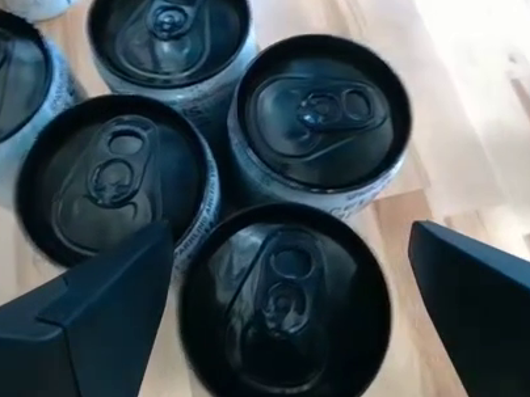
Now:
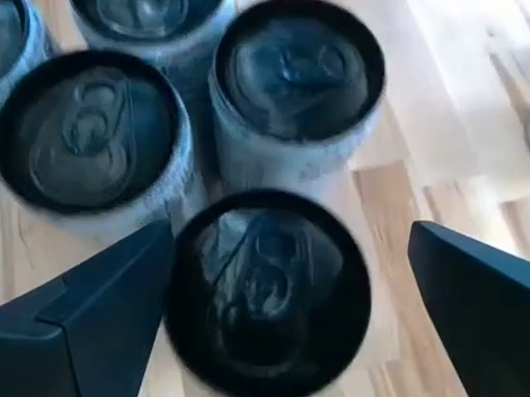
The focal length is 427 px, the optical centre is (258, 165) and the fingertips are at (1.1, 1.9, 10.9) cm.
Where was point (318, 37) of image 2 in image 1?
[340, 78]
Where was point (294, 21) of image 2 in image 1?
[315, 61]
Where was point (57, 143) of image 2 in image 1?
[81, 194]
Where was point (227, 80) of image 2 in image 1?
[248, 124]
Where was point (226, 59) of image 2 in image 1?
[246, 102]
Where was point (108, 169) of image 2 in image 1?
[132, 222]
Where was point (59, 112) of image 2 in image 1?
[84, 161]
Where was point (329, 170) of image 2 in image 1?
[353, 215]
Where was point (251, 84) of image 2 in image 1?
[271, 128]
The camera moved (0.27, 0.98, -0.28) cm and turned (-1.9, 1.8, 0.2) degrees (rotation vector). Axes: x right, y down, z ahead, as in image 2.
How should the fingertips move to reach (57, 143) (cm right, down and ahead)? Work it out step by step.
Same point in image 1: (81, 194)
Lens distortion: small
Without the rotation = (81, 194) rotated by (1.9, -1.8, -0.2) degrees = (65, 181)
Parallax in y = 181 - 143 = 38 px
Pixels from centre = 181 - 165 = 16 px
Depth = (focal length * move down - pixels from centre * move ahead) / parallax = (427 * 0.98 - 16 * (-0.28)) / 38 = (418.46 - (-4.48)) / 38 = 422.94 / 38 = 11.1 cm
Right of the camera = (x - centre x) * depth / focal length = (57 - 258) * 11.1 / 427 = -5.2 cm
Down from the camera = (y - centre y) * depth / focal length = (143 - 165) * 11.1 / 427 = -0.6 cm
From the fingertips = (right, down, depth) - fingertips = (-5.2, -0.6, 11.1) - (1.1, 1.9, 10.9) = (-6.3, -2.5, 0.2) cm
Between the fingers? no
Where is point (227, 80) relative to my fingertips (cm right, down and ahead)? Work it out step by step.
Same point in image 1: (248, 124)
Lens distortion: small
Without the rotation = (248, 124) rotated by (1.9, -1.8, -0.2) degrees = (234, 110)
Parallax in y = 110 - 80 = 30 px
Pixels from centre = 110 - 165 = -55 px
Depth = (focal length * move down - pixels from centre * move ahead) / parallax = (427 * 0.98 - (-55) * (-0.28)) / 30 = (418.46 - 15.4) / 30 = 403.06 / 30 = 13.4 cm
Right of the camera = (x - centre x) * depth / focal length = (227 - 258) * 13.4 / 427 = -1.0 cm
Down from the camera = (y - centre y) * depth / focal length = (80 - 165) * 13.4 / 427 = -2.7 cm
From the fingertips = (right, down, depth) - fingertips = (-1.0, -2.7, 13.4) - (1.1, 1.9, 10.9) = (-2.1, -4.6, 2.5) cm
Between the fingers? no
